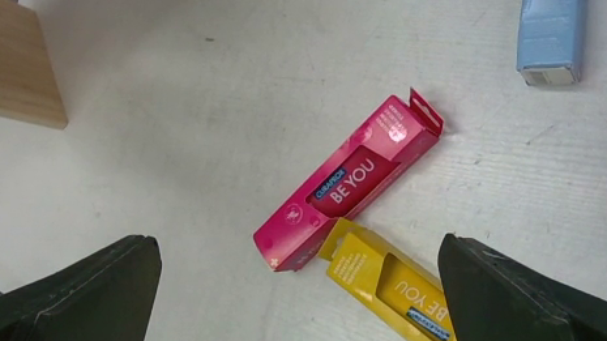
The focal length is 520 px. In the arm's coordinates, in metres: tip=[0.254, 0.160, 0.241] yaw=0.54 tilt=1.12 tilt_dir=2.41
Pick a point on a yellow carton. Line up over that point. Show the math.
Yellow carton: pixel (385, 280)
Spot straight below the gripper: (476, 251)
Gap right in the picture ≈ -0.058 m
Gap up in the picture ≈ -0.020 m
Picture right, in the arm's axes = (cos(yaw), sin(yaw)) = (cos(0.54), sin(0.54)) = (0.858, 0.514)
Picture up, in the arm's axes = (-sin(yaw), cos(yaw)) = (-0.514, 0.858)
Move = gap right · picture right + gap up · picture up = -0.058 · (0.858, 0.514) + (-0.020) · (-0.514, 0.858) = (-0.039, -0.047) m
Target = tip + move = (0.254, 0.160) + (-0.039, -0.047) = (0.215, 0.113) m
Distance to move = √((-0.039)² + (-0.047)²) = 0.061 m
Lined up to begin with (within 0.02 m)? 0.061 ≥ 0.02, so no
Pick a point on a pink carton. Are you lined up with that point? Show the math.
Pink carton: pixel (400, 129)
Spot straight below the gripper: (476, 251)
Gap right in the picture ≈ -0.042 m
Gap up in the picture ≈ 0.086 m
Picture right, in the arm's axes = (cos(yaw), sin(yaw)) = (cos(0.54), sin(0.54)) = (0.858, 0.514)
Picture up, in the arm's axes = (-sin(yaw), cos(yaw)) = (-0.514, 0.858)
Move = gap right · picture right + gap up · picture up = -0.042 · (0.858, 0.514) + 0.086 · (-0.514, 0.858) = (-0.080, 0.052) m
Target = tip + move = (0.254, 0.160) + (-0.080, 0.052) = (0.174, 0.212) m
Distance to move = √((-0.080)² + 0.052²) = 0.095 m
Lined up (within 0.02 m)? 0.095 ≥ 0.02, so no
